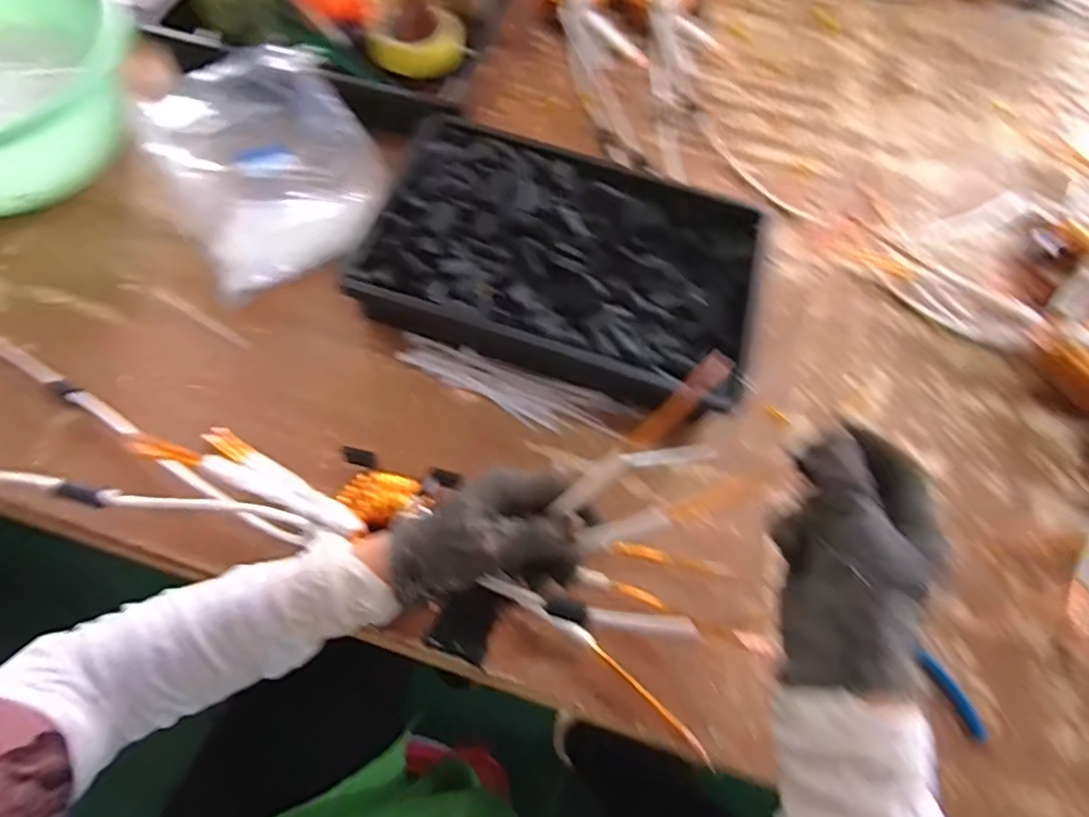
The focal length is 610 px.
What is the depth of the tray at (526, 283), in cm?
59.8
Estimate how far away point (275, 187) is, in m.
0.580
